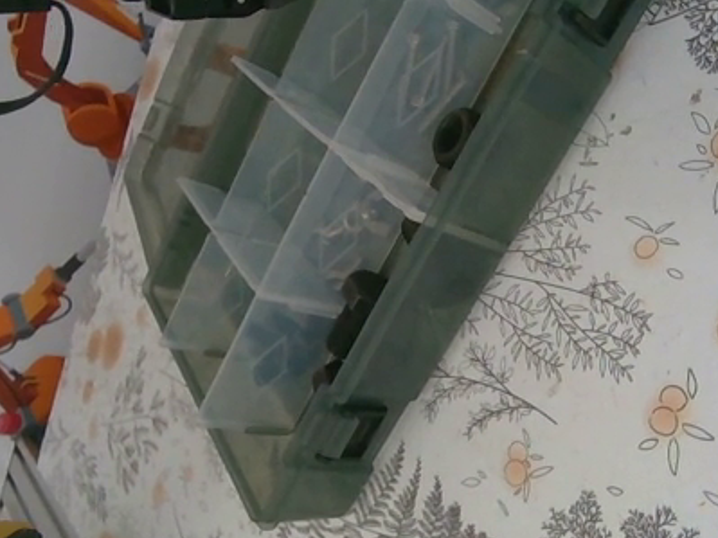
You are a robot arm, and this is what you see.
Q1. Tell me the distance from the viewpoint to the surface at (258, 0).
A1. 239 millimeters

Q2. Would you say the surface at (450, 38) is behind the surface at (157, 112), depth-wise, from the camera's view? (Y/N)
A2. N

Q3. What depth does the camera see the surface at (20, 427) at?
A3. 734 millimeters

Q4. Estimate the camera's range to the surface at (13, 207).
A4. 694 millimeters

